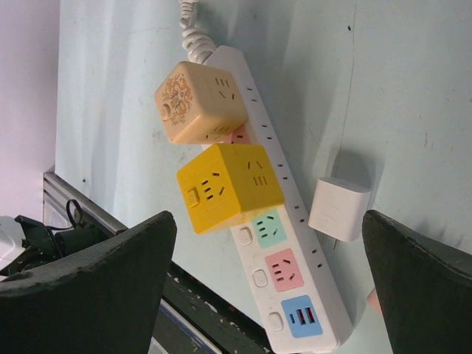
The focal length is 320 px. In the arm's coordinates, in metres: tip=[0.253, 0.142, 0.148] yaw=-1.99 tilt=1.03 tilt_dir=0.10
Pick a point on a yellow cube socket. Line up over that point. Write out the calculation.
Yellow cube socket: pixel (230, 188)
Spot straight below the gripper: (380, 192)
Offset right in the picture ≈ -0.079 m
Offset up in the picture ≈ 0.006 m
Picture right, in the arm's axes = (cos(yaw), sin(yaw)) = (cos(-1.99), sin(-1.99)) = (-0.407, -0.913)
Picture up, in the arm's axes = (-sin(yaw), cos(yaw)) = (0.913, -0.407)
Move = offset right × picture right + offset up × picture up = -0.079 × (-0.407, -0.913) + 0.006 × (0.913, -0.407) = (0.038, 0.070) m
Goal = tip + move = (0.253, 0.142) + (0.038, 0.070) = (0.291, 0.212) m
Distance to move = √(0.038² + 0.070²) = 0.080 m
Lined up already (within 0.02 m)? 0.080 ≥ 0.02, so no
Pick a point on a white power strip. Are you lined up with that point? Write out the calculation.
White power strip: pixel (306, 320)
Spot straight below the gripper: (380, 192)
Offset right in the picture ≈ -0.053 m
Offset up in the picture ≈ -0.112 m
Picture right, in the arm's axes = (cos(yaw), sin(yaw)) = (cos(-1.99), sin(-1.99)) = (-0.407, -0.913)
Picture up, in the arm's axes = (-sin(yaw), cos(yaw)) = (0.913, -0.407)
Move = offset right × picture right + offset up × picture up = -0.053 × (-0.407, -0.913) + (-0.112) × (0.913, -0.407) = (-0.081, 0.094) m
Goal = tip + move = (0.253, 0.142) + (-0.081, 0.094) = (0.172, 0.236) m
Distance to move = √((-0.081)² + 0.094²) = 0.124 m
Lined up (within 0.02 m)? 0.124 ≥ 0.02, so no
